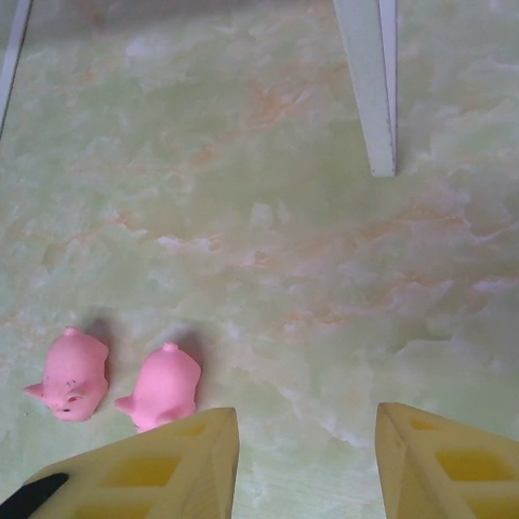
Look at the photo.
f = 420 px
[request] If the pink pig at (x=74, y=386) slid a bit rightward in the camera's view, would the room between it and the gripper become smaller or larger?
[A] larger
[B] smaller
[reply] B
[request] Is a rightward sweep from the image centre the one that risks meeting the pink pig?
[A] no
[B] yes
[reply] A
